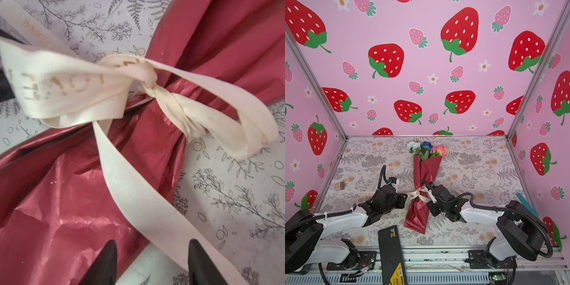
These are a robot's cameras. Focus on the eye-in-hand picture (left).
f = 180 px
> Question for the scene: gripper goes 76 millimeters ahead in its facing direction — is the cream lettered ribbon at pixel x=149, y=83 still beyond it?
Nope.
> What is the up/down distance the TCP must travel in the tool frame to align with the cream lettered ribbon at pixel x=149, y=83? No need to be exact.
75 millimeters up.
